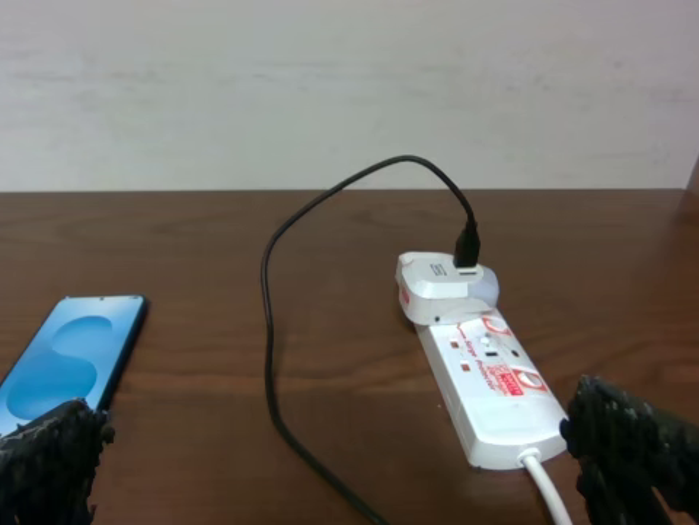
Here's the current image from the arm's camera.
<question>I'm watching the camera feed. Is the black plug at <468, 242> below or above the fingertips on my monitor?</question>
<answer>In the image, the black plug at <468, 242> is above the fingertips.</answer>
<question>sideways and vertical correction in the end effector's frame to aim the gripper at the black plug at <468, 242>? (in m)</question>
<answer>Go 0.110 m to the right and 0.060 m down.</answer>
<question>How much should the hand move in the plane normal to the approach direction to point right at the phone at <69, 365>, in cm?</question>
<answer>The sideways and vertical offset from the gripper's axis to the phone at <69, 365> is 17.5 cm to the left and 13.3 cm down.</answer>
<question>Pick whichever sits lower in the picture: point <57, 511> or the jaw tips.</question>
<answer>In the picture, point <57, 511> appears lower than the jaw tips.</answer>
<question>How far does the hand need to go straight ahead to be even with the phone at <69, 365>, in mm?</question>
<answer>The phone at <69, 365> is 197 mm ahead.</answer>
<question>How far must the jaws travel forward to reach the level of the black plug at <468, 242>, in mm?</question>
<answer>249 mm forward.</answer>
